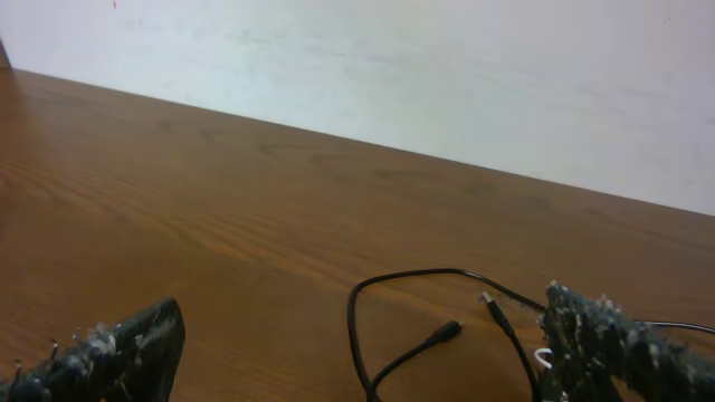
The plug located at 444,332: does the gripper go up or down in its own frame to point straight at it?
Down.
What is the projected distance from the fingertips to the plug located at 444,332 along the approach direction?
Around 6 inches.
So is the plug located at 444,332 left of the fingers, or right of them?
Right.
